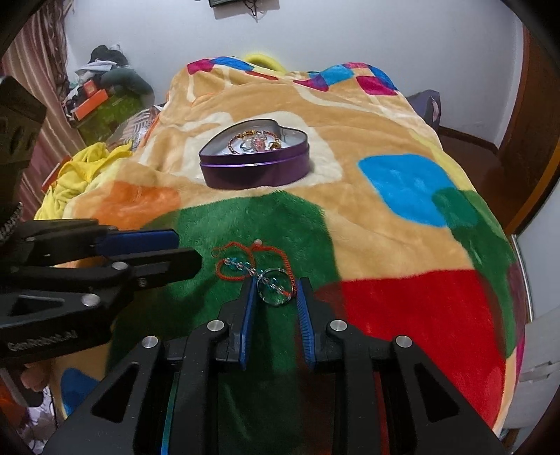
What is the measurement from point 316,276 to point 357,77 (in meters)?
0.68

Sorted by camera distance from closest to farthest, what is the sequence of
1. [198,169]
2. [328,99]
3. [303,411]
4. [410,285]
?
[303,411] < [410,285] < [198,169] < [328,99]

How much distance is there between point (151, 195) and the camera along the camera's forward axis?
20.0 centimetres

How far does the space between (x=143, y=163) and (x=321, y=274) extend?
0.26 meters

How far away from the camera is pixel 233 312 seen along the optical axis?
3.44 inches

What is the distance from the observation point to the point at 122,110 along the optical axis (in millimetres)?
1159

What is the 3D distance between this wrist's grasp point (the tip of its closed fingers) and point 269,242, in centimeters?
3.3

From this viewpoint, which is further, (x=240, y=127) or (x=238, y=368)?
(x=240, y=127)

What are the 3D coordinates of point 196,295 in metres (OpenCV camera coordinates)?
(-0.048, 0.040, 0.126)

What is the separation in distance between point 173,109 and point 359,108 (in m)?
0.51

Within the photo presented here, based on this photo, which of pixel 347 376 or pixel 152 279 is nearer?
pixel 347 376

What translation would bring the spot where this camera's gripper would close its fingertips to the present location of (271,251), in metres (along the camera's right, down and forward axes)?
(-0.002, -0.024, 0.009)

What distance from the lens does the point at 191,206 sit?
0.18 m

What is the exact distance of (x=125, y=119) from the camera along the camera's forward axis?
1.21 m

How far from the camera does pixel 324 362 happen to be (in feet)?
0.21

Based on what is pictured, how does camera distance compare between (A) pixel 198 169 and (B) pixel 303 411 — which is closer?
(B) pixel 303 411

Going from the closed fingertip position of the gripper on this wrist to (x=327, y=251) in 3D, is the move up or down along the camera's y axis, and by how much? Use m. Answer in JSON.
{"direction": "up", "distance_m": 0.025}

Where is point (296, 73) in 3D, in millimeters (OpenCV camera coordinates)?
(87, -591, 648)

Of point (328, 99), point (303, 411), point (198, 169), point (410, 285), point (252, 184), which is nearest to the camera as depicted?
point (303, 411)

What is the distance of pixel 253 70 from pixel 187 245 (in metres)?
0.69

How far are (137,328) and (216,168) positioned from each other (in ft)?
0.46

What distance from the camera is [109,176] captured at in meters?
0.20

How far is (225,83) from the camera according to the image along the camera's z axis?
484 mm

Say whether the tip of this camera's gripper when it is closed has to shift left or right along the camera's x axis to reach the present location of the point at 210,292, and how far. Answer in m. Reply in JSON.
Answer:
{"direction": "left", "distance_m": 0.039}

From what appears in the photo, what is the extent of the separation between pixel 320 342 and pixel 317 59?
1505 mm

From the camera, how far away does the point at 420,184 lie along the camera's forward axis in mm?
161

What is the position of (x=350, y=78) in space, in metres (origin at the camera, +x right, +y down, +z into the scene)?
(0.240, -0.476, 0.517)
